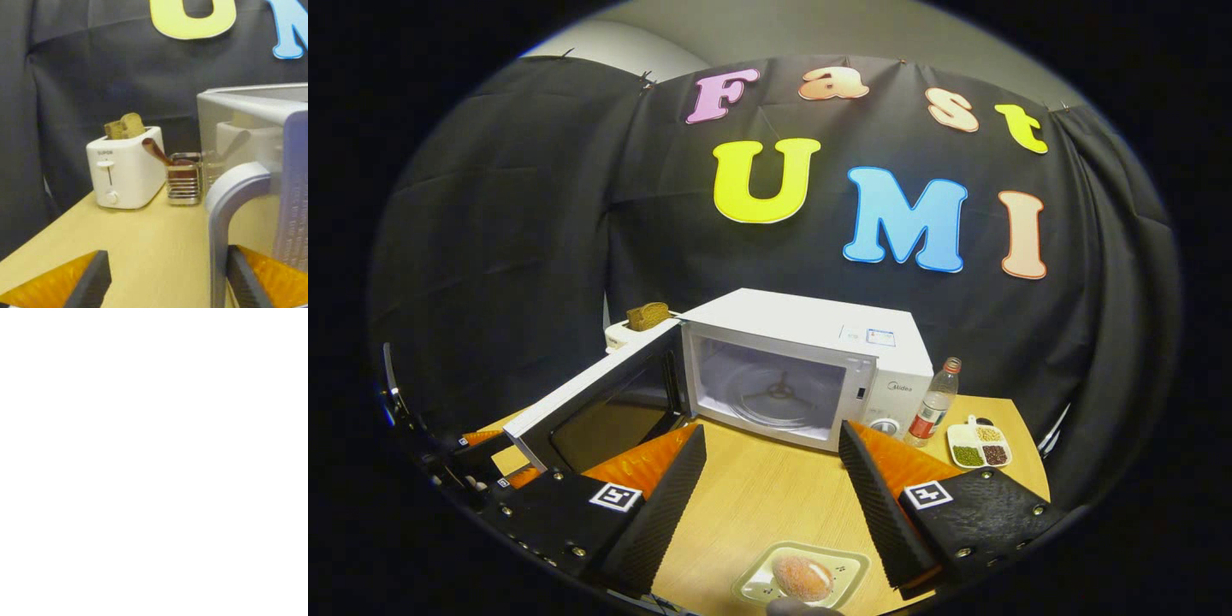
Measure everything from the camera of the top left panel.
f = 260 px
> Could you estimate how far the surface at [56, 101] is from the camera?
Looks like 0.909 metres.
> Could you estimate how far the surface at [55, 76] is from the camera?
Looks like 0.876 metres.
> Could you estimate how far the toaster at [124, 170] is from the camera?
Looks like 0.542 metres.
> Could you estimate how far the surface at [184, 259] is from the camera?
Looks like 0.390 metres.
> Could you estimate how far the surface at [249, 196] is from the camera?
Looks like 0.133 metres.
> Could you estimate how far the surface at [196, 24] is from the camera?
Looks like 0.765 metres.
